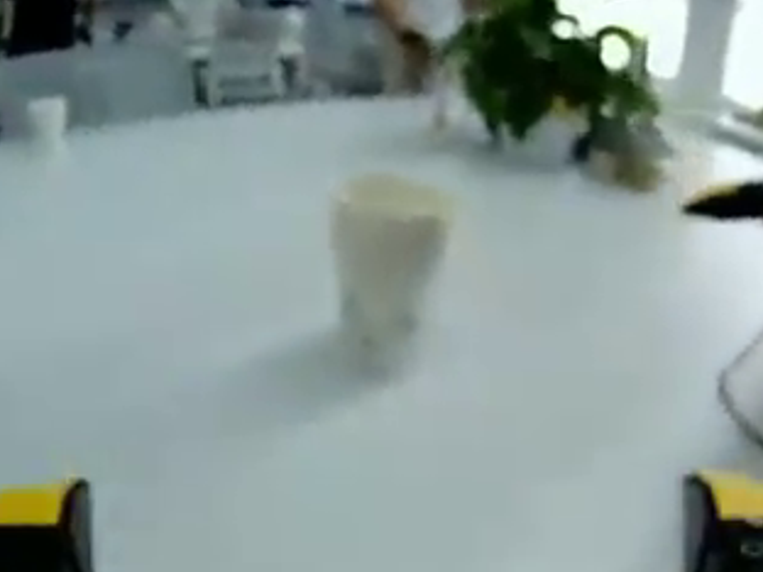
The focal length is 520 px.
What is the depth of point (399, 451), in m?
0.28
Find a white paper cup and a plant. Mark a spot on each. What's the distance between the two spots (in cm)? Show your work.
White paper cup: pixel (387, 218), depth ≈ 29.8 cm
Plant: pixel (529, 64), depth ≈ 76.4 cm
Difference across the image ≈ 37.9 cm
Depth difference = 76.4 - 29.8 = 46.6 cm
Total distance = √(difference across the image² + depth difference²) = √(37.9² + 46.6²) = 60.1 cm
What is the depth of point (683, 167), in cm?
107.6
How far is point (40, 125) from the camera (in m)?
0.78
